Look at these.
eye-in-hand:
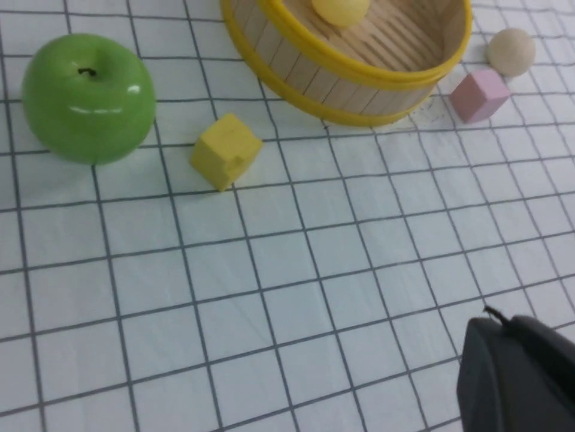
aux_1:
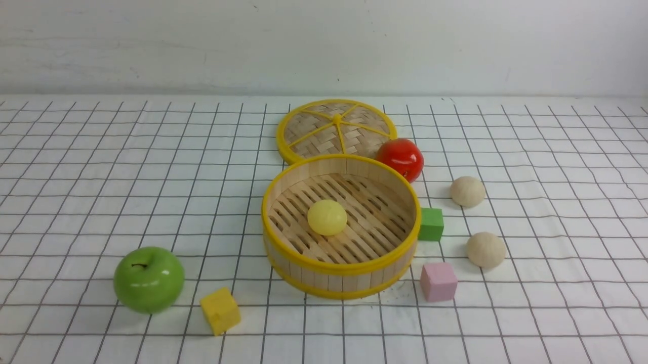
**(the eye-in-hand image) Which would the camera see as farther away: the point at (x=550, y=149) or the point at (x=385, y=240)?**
the point at (x=550, y=149)

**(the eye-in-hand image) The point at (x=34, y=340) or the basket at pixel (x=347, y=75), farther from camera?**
the basket at pixel (x=347, y=75)

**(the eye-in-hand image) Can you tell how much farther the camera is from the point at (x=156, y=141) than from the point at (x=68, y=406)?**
approximately 95 millimetres

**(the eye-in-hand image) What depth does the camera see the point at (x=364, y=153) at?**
approximately 482 millimetres

